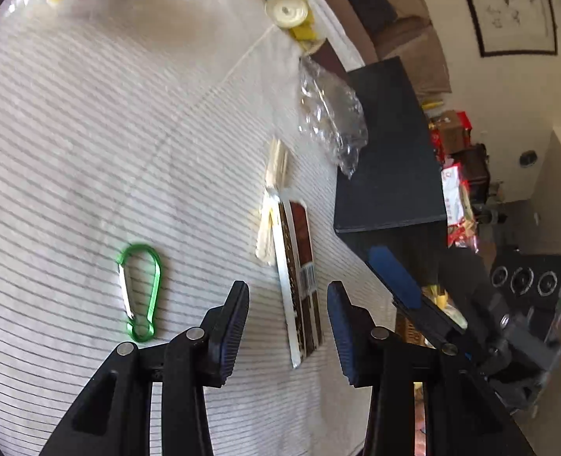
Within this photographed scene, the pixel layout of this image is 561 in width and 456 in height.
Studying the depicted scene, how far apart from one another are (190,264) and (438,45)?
188.6 centimetres

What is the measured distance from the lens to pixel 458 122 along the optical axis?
161.7 centimetres

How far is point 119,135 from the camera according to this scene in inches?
3.62

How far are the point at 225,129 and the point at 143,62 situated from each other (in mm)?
72

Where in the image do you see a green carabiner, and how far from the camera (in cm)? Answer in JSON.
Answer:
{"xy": [141, 290], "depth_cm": 9.6}

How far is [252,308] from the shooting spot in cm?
15.1

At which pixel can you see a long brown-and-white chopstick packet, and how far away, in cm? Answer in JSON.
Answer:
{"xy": [298, 286], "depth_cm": 18.1}

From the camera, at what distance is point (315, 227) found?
0.745 ft

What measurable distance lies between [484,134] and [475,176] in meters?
0.52

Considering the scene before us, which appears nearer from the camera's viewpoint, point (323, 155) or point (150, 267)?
point (150, 267)

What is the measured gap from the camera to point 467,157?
1926 mm

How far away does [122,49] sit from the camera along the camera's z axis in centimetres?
8.6

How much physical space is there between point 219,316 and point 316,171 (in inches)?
7.48

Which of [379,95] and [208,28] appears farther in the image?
[379,95]

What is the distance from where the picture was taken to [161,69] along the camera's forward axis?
109 mm

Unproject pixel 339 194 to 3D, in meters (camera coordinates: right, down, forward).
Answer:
(0.065, -0.037, 0.260)

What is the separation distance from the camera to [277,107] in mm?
199

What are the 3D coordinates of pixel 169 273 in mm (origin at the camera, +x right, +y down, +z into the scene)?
(-55, 22, 109)

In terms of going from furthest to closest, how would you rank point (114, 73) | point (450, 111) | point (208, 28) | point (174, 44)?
point (450, 111), point (208, 28), point (174, 44), point (114, 73)
